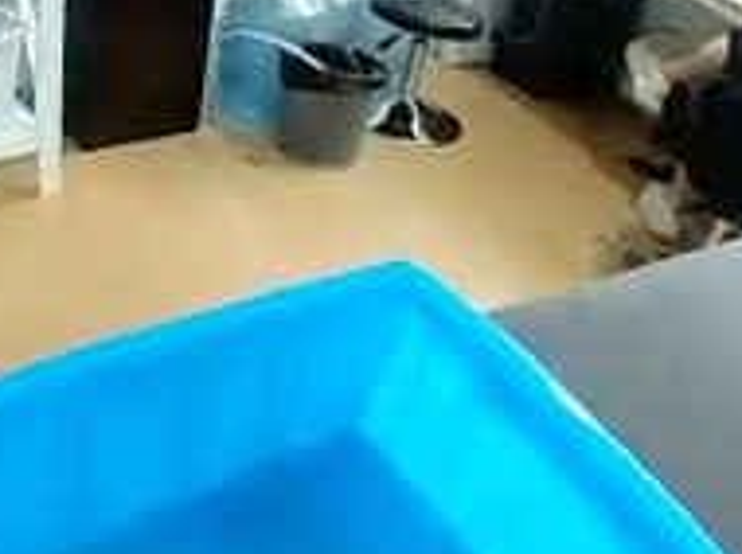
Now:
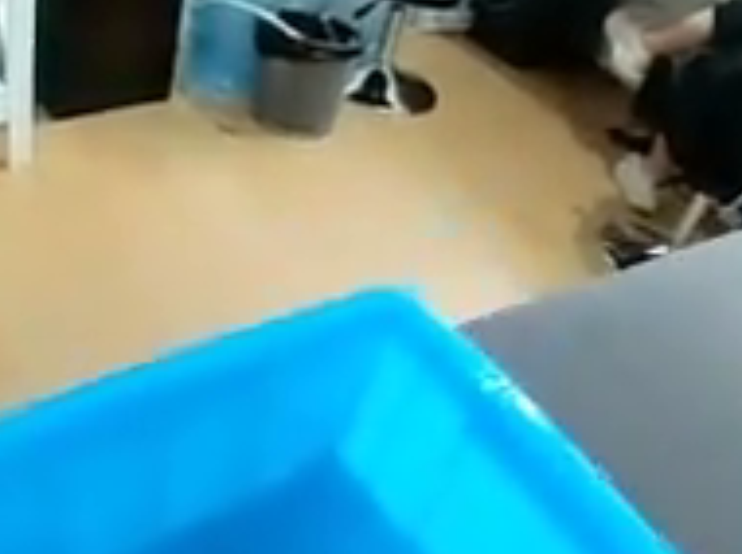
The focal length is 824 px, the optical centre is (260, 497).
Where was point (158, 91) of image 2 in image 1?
[186, 122]
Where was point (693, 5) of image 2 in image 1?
[709, 32]
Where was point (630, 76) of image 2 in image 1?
[650, 104]
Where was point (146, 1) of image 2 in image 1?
[173, 34]
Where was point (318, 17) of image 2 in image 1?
[342, 49]
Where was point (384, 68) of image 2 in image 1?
[408, 100]
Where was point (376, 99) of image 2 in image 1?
[401, 131]
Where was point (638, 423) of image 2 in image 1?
[649, 407]
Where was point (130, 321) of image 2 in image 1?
hidden
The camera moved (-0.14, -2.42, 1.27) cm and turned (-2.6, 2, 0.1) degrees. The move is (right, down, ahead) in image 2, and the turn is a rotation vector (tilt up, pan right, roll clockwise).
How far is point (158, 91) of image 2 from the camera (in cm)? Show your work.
Match in image 1: (186, 122)
Lens distortion: too large to triangulate
Depth by eye: about 178.0 cm
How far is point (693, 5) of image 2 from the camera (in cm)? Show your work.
Match in image 1: (709, 32)
Lens distortion: too large to triangulate
Depth by eye: about 198.8 cm
